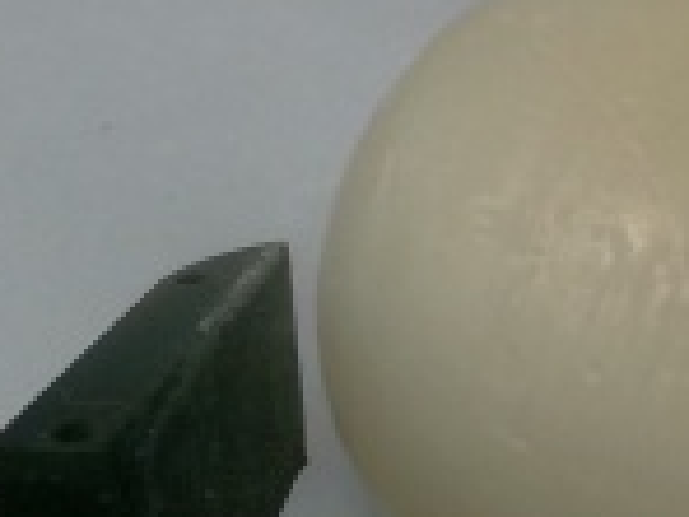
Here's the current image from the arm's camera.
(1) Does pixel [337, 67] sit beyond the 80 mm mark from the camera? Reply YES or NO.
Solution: YES
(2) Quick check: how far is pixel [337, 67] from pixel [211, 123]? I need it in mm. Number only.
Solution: 18
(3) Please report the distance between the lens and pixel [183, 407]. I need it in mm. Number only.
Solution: 75
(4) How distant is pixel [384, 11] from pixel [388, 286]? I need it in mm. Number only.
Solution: 71
